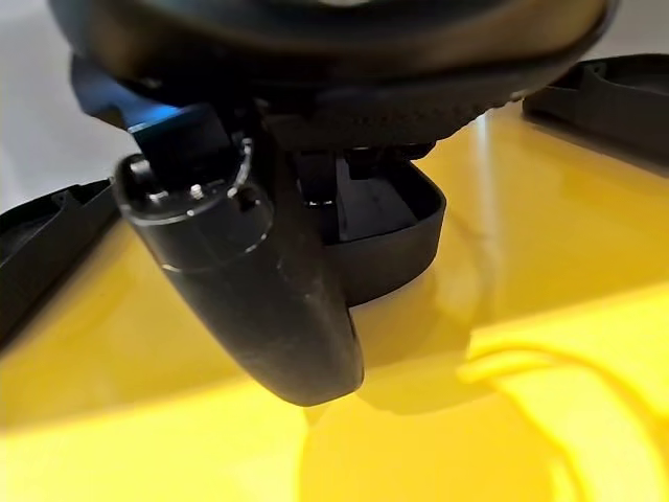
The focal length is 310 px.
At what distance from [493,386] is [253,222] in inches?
4.31

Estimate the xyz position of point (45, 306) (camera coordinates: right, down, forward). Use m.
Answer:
(-0.212, 0.036, 0.232)

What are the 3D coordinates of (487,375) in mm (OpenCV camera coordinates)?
(58, 45, 120)

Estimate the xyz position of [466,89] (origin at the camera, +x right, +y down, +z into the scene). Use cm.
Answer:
(2.0, -2.6, 4.9)

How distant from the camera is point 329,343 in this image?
7.7 cm

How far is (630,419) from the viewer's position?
9.9 centimetres

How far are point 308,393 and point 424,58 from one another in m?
0.076

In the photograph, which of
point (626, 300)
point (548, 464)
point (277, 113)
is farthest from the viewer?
point (626, 300)

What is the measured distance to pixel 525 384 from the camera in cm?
11.5

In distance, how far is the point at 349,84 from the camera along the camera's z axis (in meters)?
0.047

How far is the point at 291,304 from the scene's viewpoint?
6.5 cm

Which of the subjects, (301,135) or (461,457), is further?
(461,457)

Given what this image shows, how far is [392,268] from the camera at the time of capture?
0.149 m

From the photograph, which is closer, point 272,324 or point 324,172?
point 272,324

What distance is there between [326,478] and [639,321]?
133 mm

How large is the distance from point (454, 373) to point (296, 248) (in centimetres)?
9.3

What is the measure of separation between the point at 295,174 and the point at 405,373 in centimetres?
9.4

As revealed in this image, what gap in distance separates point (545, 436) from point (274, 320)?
98 mm

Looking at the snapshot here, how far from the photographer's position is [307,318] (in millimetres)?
69

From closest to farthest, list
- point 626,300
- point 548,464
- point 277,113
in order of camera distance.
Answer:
point 277,113, point 548,464, point 626,300

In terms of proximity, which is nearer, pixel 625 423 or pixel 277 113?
pixel 277 113

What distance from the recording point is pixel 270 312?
2.48 inches

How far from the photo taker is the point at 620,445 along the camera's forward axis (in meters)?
0.094
